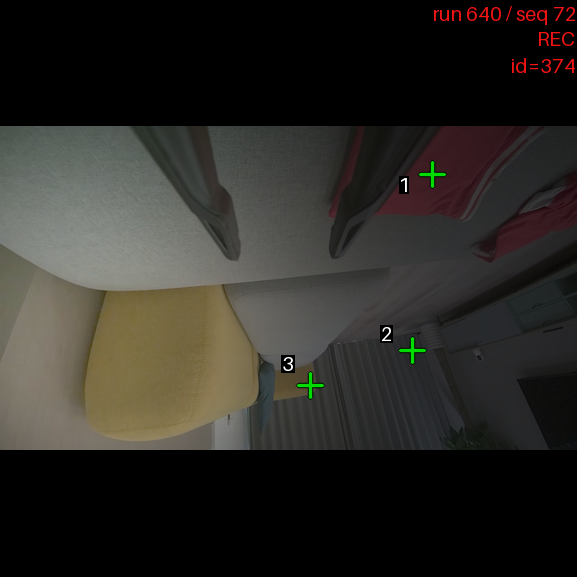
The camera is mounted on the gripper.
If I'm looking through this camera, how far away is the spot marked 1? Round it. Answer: Approx. 0.3 m.
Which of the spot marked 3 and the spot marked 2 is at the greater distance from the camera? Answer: The spot marked 2.
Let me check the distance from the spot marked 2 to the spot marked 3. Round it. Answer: Approx. 2.2 m.
